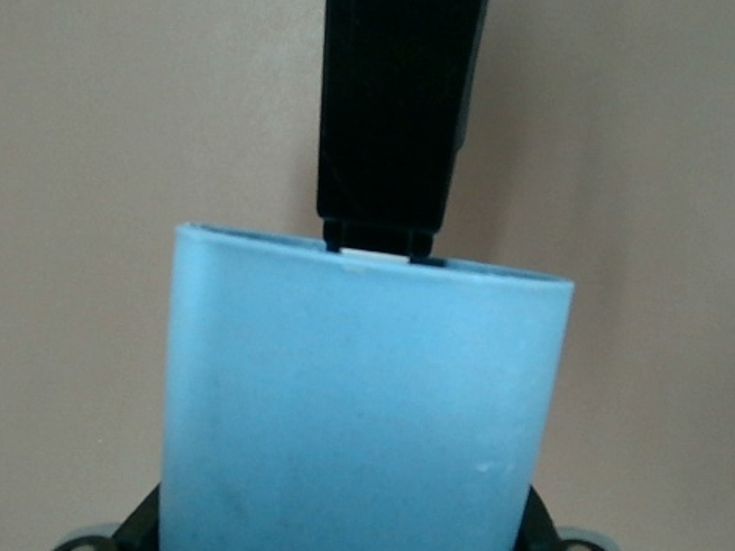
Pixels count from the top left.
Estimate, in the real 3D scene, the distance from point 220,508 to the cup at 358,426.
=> 3.2 cm
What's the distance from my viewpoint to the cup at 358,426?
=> 10.6 cm
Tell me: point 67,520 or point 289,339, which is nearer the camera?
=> Point 289,339
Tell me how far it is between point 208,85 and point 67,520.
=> 31.4 cm
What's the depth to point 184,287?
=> 11.4 cm
